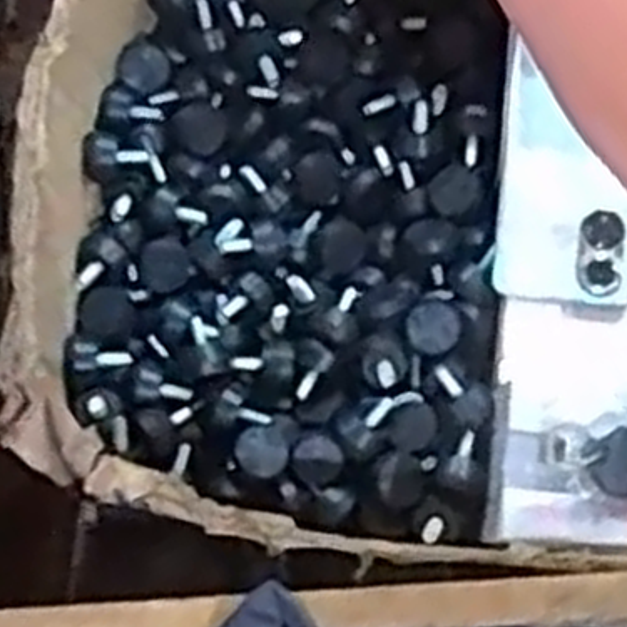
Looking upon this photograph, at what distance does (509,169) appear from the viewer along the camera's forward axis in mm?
707

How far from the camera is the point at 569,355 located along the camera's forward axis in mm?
683

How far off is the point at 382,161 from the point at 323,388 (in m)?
0.134

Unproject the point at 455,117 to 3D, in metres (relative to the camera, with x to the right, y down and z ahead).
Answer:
(0.079, -0.108, 0.727)

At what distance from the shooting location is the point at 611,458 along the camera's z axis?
0.634m

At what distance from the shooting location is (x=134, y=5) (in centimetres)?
74.8

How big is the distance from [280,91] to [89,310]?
0.524 ft

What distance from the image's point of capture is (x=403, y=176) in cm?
73.4

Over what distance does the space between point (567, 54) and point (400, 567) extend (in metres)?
0.268

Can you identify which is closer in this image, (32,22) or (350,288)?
(350,288)

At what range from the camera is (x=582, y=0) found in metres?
0.388

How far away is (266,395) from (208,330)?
0.156 feet

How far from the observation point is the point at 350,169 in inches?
29.23

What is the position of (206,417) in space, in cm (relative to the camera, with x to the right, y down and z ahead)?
(-5.6, 5.4, 69.4)

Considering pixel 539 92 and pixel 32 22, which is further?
pixel 32 22

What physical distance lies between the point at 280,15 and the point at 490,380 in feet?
0.781

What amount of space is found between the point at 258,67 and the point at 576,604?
1.124ft

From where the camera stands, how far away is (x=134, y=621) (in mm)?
573

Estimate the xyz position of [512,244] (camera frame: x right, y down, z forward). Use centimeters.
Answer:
(10.6, -3.7, 69.8)

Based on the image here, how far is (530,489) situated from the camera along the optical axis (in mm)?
634
